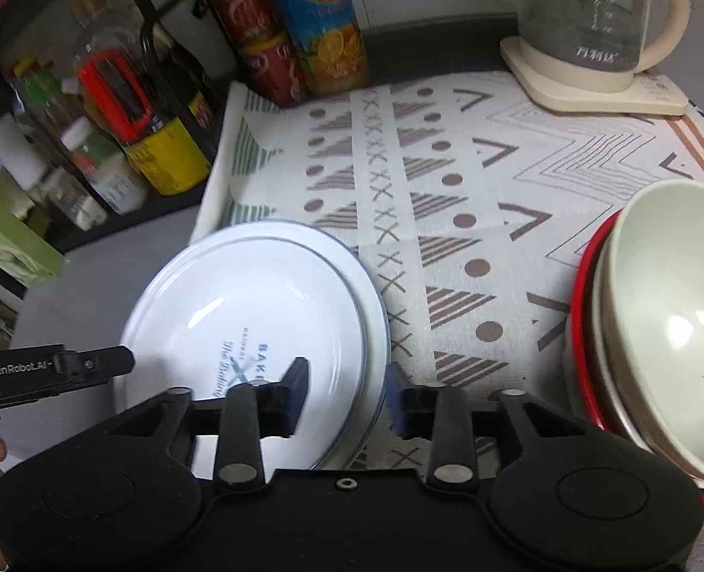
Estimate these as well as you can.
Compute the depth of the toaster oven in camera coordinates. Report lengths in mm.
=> Not in the image.
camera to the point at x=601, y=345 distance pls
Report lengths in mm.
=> 122
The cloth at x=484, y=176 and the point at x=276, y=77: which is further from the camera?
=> point at x=276, y=77
